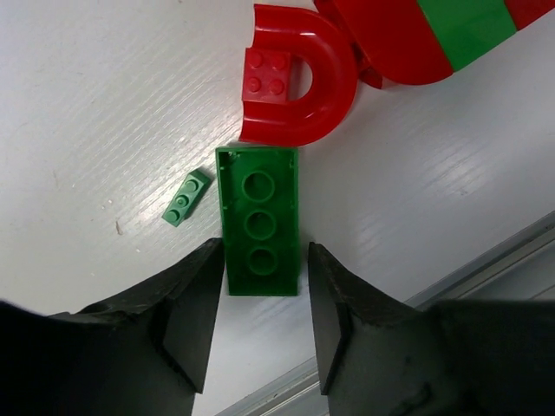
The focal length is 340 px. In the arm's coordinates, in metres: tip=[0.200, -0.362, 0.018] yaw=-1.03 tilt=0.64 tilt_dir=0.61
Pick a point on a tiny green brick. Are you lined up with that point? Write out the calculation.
Tiny green brick: at (186, 199)
Spot straight below the gripper: (263, 249)
Offset right in the picture ≈ -0.032 m
Offset up in the picture ≈ 0.022 m
Picture right, in the arm's axes = (cos(yaw), sin(yaw)) = (cos(-1.03), sin(-1.03)) = (0.515, -0.857)
Picture up, in the arm's axes = (-sin(yaw), cos(yaw)) = (0.857, 0.515)
Move = offset right × picture right + offset up × picture up = -0.032 × (0.515, -0.857) + 0.022 × (0.857, 0.515) = (0.002, 0.039) m
New position = tip + move = (0.200, -0.362) + (0.002, 0.039) = (0.202, -0.323) m
Length of the move = √(0.002² + 0.039²) = 0.039 m
Lined up (within 0.02 m)? 0.039 ≥ 0.02, so no
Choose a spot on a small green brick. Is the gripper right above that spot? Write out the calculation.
Small green brick: at (469, 28)
Spot straight below the gripper: (263, 249)
Offset right in the picture ≈ 0.062 m
Offset up in the picture ≈ 0.080 m
Picture right, in the arm's axes = (cos(yaw), sin(yaw)) = (cos(-1.03), sin(-1.03)) = (0.515, -0.857)
Picture up, in the arm's axes = (-sin(yaw), cos(yaw)) = (0.857, 0.515)
Move = offset right × picture right + offset up × picture up = 0.062 × (0.515, -0.857) + 0.080 × (0.857, 0.515) = (0.100, -0.012) m
New position = tip + move = (0.200, -0.362) + (0.100, -0.012) = (0.300, -0.374) m
Length of the move = √(0.100² + (-0.012)²) = 0.101 m
Lined up (within 0.02 m)? 0.101 ≥ 0.02, so no
